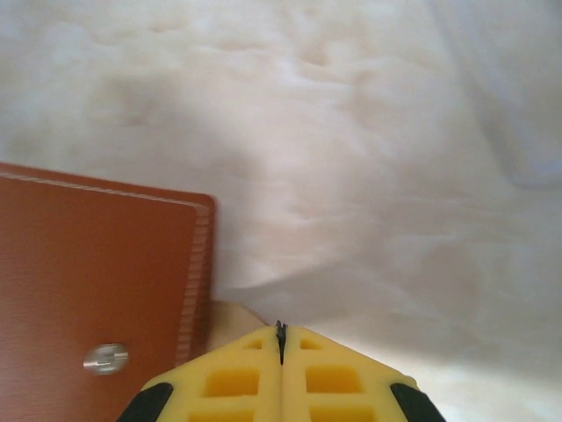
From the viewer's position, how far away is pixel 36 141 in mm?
177

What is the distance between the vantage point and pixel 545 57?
0.111m

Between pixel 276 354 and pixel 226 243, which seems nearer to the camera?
pixel 276 354

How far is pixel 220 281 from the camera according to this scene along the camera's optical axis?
0.470 ft

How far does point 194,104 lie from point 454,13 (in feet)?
0.352

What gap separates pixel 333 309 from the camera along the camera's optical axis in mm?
130

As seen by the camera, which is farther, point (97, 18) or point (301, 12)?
point (97, 18)

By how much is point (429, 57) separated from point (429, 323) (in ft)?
0.314

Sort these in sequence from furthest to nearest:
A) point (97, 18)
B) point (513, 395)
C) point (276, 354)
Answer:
1. point (97, 18)
2. point (513, 395)
3. point (276, 354)

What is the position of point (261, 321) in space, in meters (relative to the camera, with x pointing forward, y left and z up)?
(0.136, 0.008, -0.042)

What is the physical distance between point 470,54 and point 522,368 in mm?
108

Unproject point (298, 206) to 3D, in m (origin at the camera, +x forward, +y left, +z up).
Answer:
(0.136, -0.007, 0.003)

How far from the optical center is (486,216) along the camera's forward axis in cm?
11.7

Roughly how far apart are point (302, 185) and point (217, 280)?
5.3 cm

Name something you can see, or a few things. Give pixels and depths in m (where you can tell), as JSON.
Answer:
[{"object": "stud", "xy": [105, 358], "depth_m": 0.104}, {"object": "card holder", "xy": [97, 264]}]

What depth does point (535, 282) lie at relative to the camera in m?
0.112

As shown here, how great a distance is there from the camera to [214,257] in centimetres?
14.5

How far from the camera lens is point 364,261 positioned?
128mm
